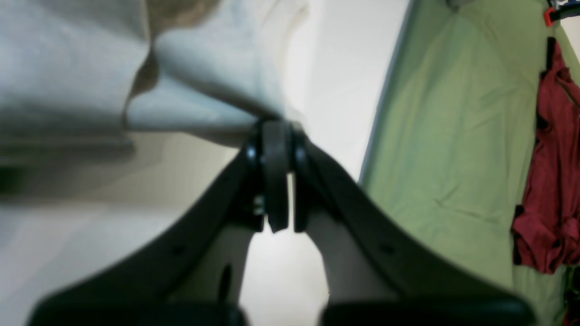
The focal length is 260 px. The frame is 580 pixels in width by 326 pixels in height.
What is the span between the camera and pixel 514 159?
438 mm

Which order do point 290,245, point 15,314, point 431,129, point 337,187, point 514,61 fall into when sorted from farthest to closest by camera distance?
point 514,61, point 431,129, point 290,245, point 15,314, point 337,187

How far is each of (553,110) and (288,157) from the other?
66.6cm

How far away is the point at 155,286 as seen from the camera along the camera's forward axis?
48mm

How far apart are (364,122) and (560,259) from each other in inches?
22.45

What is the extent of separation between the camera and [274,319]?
228 mm

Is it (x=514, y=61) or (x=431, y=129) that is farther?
(x=514, y=61)

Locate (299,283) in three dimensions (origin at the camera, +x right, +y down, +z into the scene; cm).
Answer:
(0.8, 10.8, 23.8)

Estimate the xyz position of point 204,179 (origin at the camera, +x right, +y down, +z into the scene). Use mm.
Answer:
(-63, 12, 193)

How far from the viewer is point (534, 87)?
1.539 feet

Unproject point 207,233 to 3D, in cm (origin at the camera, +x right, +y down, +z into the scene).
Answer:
(-2.0, 1.7, 6.3)

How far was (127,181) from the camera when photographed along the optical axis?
6.65 inches

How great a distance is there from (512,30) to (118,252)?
59.8 cm

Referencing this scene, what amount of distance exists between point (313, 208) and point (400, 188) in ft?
0.760

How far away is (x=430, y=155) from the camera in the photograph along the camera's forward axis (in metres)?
0.317

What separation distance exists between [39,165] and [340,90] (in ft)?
0.749

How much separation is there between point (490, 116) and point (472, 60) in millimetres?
90

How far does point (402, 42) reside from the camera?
289mm

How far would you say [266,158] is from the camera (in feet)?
0.307

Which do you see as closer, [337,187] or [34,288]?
[337,187]

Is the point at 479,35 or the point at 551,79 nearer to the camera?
the point at 479,35

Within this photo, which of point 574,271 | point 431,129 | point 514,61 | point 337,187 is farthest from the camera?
point 574,271

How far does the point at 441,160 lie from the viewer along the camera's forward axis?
32.9cm
